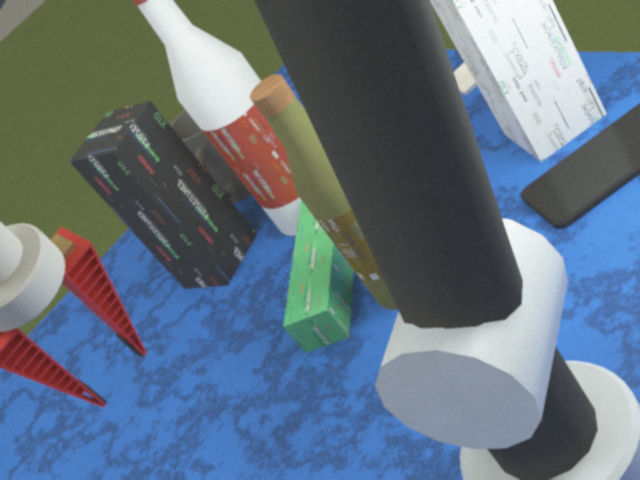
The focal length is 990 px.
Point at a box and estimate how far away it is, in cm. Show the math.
Pixel: (317, 288)
Edges: (291, 274), (352, 283)
Apparent size = sqrt((352 - 291)^2 + (283 - 274)^2) = 62 px
True size ≈ 5.7 cm
Depth = focal length * true size / apparent size = 990 * 5.7 / 62 = 91.0 cm
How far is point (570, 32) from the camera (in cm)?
233.0
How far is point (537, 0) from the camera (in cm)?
82.4
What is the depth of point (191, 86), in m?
0.927
